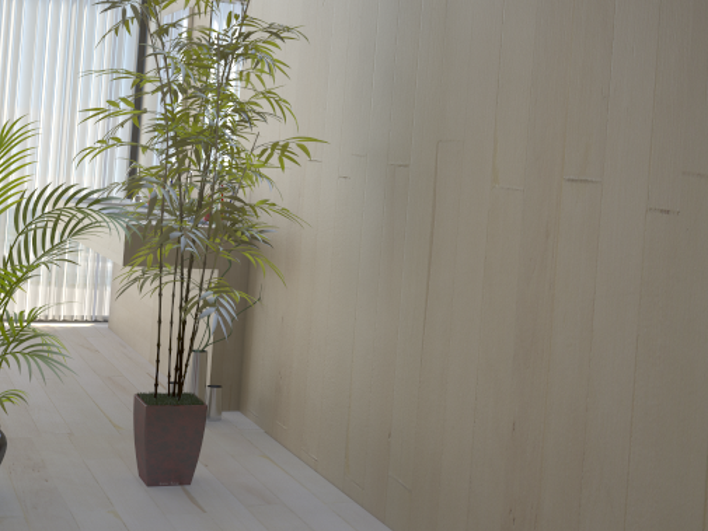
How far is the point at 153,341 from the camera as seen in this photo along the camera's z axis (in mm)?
6395

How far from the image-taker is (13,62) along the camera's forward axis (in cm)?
733

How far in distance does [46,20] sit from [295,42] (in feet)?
9.67

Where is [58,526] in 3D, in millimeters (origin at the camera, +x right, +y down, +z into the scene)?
(-832, 731, 3664)

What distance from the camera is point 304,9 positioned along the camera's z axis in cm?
480

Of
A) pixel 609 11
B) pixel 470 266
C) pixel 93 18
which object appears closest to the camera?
pixel 609 11

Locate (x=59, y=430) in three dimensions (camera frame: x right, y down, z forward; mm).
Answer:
(-1102, 615, 4838)

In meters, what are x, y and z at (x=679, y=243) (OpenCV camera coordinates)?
(0.66, -0.04, 2.48)

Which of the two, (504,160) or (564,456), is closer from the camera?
(564,456)

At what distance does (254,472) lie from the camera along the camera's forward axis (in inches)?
172

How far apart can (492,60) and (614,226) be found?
0.76m

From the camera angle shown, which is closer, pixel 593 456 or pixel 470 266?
pixel 593 456

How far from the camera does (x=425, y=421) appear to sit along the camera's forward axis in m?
3.61

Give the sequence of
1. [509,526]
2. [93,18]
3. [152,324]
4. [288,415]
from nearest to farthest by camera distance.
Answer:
1. [509,526]
2. [288,415]
3. [152,324]
4. [93,18]

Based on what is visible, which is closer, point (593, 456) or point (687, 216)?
point (687, 216)

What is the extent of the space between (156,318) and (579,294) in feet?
12.6

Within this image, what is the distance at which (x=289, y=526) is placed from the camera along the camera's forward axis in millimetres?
3782

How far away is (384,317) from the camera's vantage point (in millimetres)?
3919

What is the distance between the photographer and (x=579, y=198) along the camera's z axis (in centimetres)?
285

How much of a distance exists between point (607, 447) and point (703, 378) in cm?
38

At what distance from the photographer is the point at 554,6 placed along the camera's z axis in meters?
2.98

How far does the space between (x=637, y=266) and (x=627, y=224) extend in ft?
0.32

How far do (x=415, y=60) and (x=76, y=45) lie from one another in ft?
13.7
